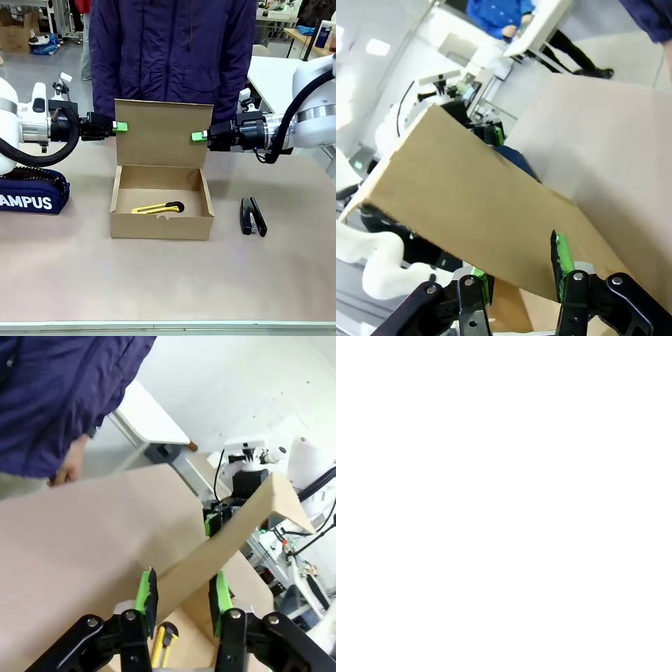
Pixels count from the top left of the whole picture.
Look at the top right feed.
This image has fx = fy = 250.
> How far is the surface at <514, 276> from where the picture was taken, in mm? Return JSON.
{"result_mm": 124}
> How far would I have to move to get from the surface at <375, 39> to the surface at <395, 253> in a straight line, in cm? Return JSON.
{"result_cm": 377.7}
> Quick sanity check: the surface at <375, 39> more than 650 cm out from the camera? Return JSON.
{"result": false}
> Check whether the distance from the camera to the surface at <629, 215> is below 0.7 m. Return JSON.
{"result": true}
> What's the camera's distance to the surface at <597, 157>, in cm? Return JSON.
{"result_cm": 40.3}
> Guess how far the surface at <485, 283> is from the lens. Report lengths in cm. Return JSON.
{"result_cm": 11.1}
